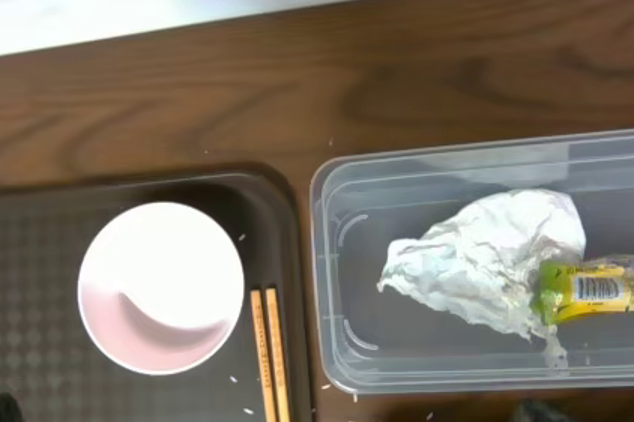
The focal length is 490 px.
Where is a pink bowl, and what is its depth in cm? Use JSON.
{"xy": [161, 271], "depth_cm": 37.8}
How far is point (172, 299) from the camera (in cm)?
38.0
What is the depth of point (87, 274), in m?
0.348
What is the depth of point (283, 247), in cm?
37.7
